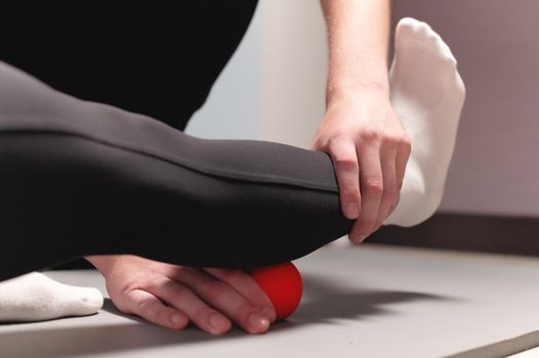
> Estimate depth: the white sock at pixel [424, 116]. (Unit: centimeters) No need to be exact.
129 centimeters
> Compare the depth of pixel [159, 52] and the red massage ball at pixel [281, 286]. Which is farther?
pixel [159, 52]
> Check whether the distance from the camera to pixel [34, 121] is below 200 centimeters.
yep
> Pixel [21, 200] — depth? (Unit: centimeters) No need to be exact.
74 centimeters
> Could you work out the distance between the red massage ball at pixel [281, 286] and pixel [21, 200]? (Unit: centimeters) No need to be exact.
29 centimeters
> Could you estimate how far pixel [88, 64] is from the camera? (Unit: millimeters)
1330 millimeters
